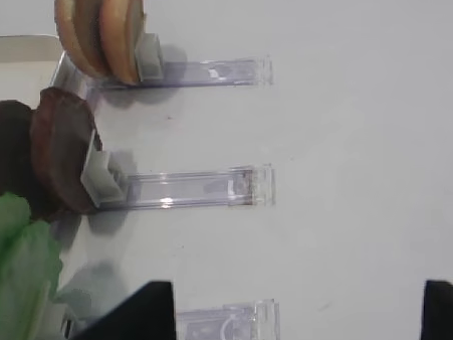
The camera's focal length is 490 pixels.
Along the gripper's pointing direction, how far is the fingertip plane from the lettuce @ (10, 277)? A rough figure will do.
Estimated 85 millimeters.
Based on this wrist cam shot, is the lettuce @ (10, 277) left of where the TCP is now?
Yes.
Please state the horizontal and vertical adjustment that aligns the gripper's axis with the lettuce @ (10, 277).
It's 124 millimeters to the left and 37 millimeters down.
